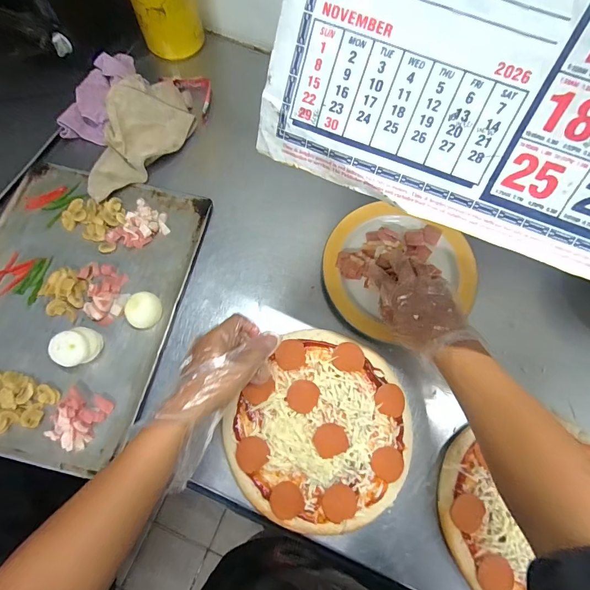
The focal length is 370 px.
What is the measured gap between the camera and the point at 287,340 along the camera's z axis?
0.545m

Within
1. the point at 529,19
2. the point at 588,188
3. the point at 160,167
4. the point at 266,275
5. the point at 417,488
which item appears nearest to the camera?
the point at 529,19

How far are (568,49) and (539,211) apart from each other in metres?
0.098

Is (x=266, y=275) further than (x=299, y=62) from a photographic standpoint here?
Yes

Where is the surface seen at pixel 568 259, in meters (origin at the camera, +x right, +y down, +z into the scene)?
(0.196, -0.025, 0.263)

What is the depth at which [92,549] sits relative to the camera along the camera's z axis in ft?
1.023

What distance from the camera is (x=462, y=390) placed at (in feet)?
1.336

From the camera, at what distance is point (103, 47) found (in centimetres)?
77.3

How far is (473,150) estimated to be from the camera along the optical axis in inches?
10.08

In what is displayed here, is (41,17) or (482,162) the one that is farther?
(41,17)

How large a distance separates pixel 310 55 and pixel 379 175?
9.4 cm

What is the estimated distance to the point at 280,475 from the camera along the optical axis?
19.27 inches

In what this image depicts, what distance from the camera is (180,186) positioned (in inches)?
25.44

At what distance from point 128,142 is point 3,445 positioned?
508 mm

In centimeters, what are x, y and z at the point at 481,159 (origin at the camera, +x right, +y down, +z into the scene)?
(13.0, -9.5, 25.7)

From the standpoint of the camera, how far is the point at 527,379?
55.7 cm

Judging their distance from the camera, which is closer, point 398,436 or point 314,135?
point 314,135

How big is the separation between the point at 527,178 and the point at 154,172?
59.3 cm

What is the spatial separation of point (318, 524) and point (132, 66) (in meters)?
0.880

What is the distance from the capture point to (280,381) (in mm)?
527

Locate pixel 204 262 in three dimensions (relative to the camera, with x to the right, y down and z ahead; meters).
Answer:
(-0.148, -0.053, 0.600)

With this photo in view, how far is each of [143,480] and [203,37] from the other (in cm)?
84.8

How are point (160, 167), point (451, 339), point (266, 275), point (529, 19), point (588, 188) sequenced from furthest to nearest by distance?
point (160, 167) → point (266, 275) → point (451, 339) → point (588, 188) → point (529, 19)
